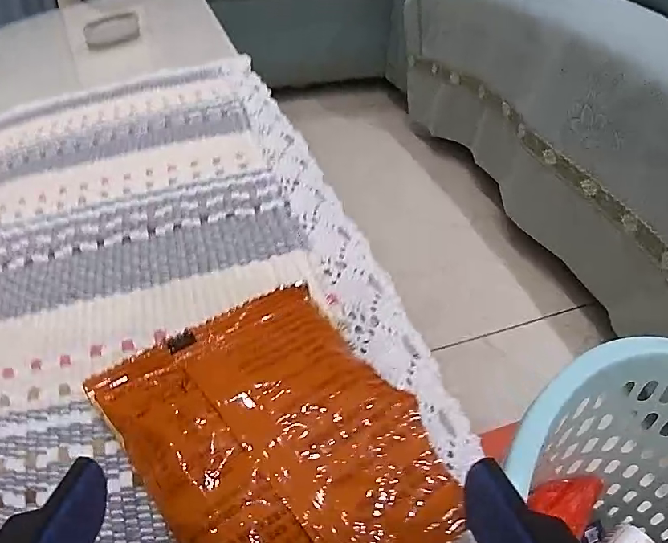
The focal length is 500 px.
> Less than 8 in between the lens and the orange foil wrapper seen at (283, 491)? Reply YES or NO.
YES
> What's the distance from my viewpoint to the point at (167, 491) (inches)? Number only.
4.8
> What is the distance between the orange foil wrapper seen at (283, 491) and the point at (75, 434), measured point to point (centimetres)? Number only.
7.6
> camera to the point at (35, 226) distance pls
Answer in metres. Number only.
0.229
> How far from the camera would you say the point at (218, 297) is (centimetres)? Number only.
19.2
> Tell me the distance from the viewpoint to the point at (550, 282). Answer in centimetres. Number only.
79.3
